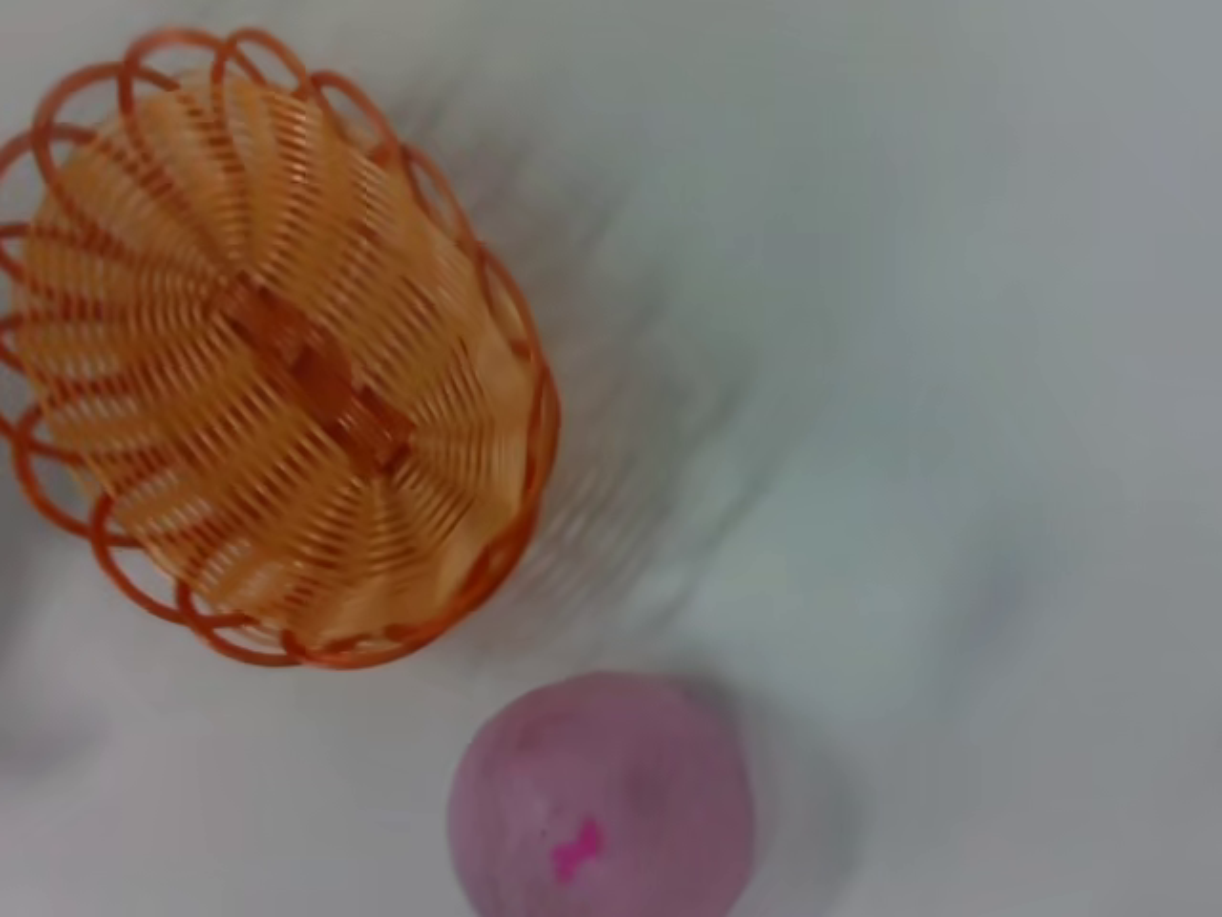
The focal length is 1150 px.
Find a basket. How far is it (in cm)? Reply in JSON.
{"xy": [266, 381], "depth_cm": 30.2}
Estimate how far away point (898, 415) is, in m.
0.267
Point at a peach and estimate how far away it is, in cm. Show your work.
Location: (600, 805)
Edge pixels: (451, 795), (753, 795)
Span in pixels = 753 - 451 = 302 px
Actual span ≈ 6.5 cm
Distance from the camera = focal length · actual span / span in pixels = 1150 · 6.5 / 302 = 24.8 cm
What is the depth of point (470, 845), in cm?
24.4
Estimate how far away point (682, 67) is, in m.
0.297
